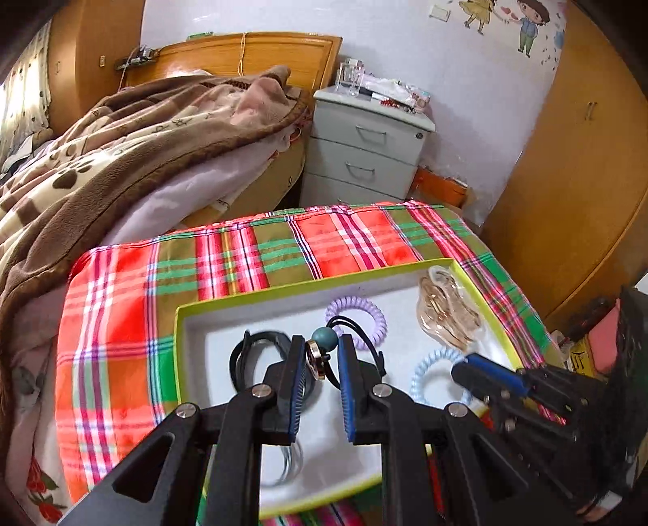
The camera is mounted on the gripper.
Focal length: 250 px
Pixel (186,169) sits 0.38 m from the camera.
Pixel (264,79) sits 0.60 m from the camera.
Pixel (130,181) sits 0.31 m from the camera.
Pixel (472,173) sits 1.06 m from the camera.
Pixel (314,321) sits 0.21 m from the camera.
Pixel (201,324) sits 0.18 m from the camera.
